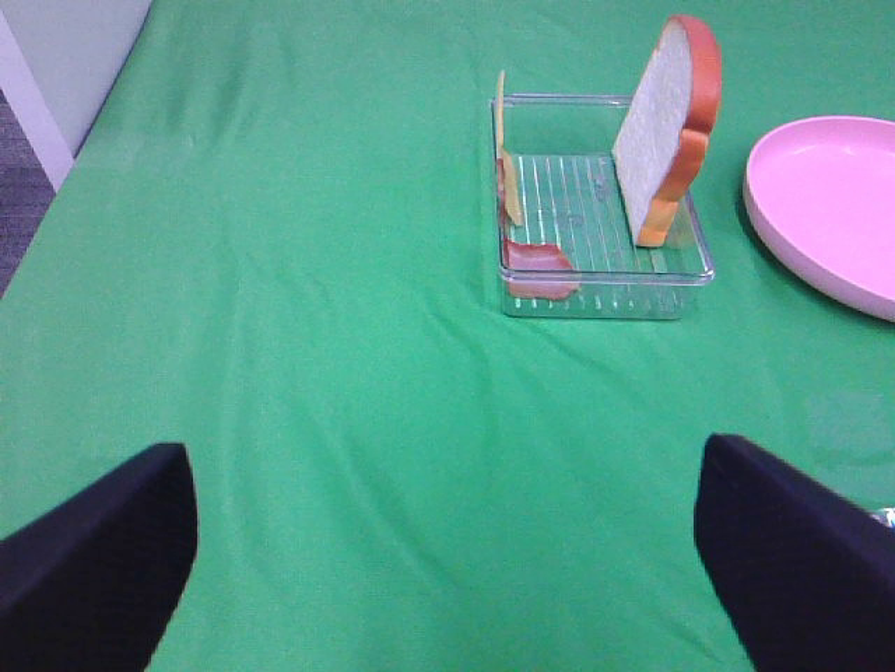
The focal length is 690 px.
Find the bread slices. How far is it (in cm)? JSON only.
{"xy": [657, 133], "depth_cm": 47.3}
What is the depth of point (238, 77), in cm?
63.4
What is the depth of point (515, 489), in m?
0.384
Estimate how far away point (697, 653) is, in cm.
33.4
